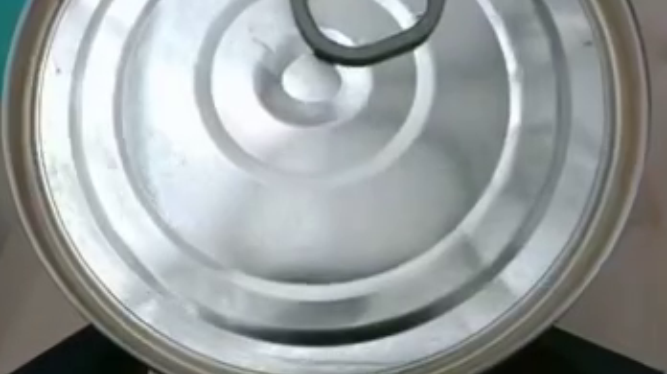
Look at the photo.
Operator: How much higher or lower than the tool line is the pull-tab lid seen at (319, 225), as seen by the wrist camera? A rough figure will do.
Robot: 23 mm up
